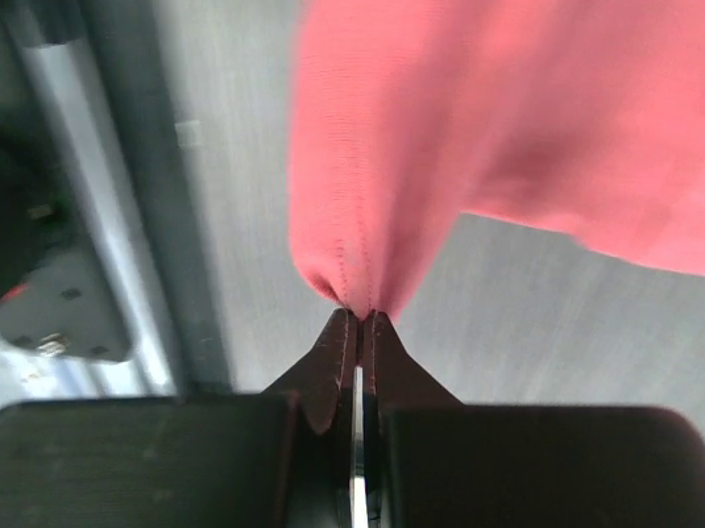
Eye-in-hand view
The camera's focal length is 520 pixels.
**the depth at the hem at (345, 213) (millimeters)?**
157 mm

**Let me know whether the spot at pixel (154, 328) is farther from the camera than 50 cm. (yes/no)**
no

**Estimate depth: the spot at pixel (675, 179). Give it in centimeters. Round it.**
17 cm

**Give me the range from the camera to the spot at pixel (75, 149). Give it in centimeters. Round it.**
19 cm

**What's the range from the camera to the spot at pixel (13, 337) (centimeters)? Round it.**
27 cm

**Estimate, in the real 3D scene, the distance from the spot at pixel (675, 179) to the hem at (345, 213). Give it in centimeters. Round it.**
11 cm

